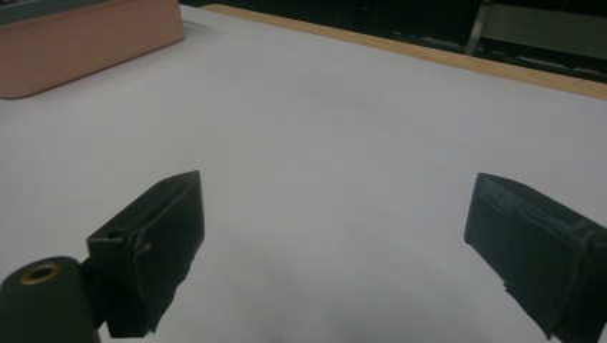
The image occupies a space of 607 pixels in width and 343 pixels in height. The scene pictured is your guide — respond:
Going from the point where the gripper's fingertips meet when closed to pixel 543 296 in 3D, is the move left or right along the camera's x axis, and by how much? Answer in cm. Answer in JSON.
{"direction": "right", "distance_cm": 4.3}

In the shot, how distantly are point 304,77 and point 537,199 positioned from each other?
0.322 meters

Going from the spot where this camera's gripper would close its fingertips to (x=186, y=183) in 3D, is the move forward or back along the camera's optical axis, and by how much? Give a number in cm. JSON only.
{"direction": "back", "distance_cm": 3.1}

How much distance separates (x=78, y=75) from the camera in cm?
37.2

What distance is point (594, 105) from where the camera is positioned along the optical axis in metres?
0.311

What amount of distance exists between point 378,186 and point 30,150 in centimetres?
30.3

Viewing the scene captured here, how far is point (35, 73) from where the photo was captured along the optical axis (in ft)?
1.109

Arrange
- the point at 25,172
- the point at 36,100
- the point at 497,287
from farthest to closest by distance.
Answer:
the point at 36,100 → the point at 25,172 → the point at 497,287

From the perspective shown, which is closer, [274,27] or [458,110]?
[458,110]

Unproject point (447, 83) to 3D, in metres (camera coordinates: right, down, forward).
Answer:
(0.163, -0.099, 0.350)

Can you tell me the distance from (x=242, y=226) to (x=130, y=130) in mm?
169

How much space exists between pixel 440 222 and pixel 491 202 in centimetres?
13.5

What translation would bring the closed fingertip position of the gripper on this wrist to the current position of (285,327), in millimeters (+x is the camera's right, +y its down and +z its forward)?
(-18, 75, 48)

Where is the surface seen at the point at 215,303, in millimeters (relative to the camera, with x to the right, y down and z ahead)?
(-48, 73, 170)

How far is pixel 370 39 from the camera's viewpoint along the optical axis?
515mm

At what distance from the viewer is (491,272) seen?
0.588 ft

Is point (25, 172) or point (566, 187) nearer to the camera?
point (566, 187)

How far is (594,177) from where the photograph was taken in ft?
0.765

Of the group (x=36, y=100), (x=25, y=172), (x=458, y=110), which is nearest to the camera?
(x=25, y=172)

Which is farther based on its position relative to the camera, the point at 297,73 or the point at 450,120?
the point at 297,73

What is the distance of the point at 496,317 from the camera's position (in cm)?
16.0

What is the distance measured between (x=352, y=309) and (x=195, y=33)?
0.483 metres

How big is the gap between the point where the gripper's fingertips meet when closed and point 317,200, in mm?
112

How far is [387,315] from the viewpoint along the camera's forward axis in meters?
0.163

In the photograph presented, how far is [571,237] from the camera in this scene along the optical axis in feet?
0.197

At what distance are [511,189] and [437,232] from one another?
0.440ft

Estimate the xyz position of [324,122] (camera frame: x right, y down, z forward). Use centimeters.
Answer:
(2.0, -4.7, 29.7)
